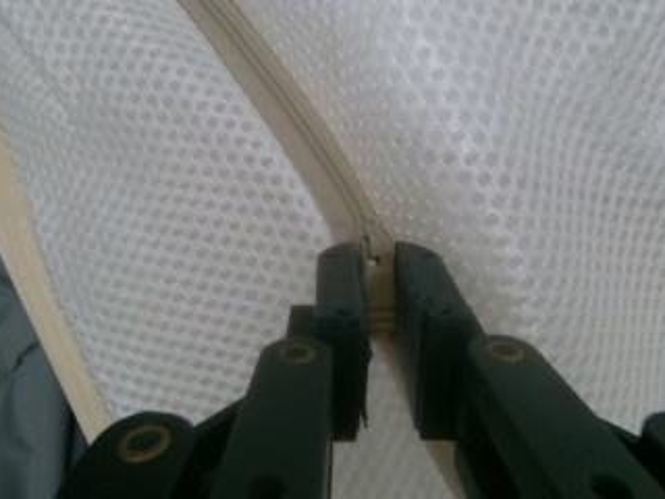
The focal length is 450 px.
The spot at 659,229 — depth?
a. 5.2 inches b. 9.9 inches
a.
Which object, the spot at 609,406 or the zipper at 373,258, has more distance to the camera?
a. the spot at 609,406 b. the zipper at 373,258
a.
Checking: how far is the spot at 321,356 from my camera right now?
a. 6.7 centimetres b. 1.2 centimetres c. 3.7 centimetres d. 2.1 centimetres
a.
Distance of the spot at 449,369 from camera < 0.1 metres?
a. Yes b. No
a.
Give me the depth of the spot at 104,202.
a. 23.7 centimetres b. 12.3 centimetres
b.
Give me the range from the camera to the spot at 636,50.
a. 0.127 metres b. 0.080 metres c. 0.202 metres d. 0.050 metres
a.
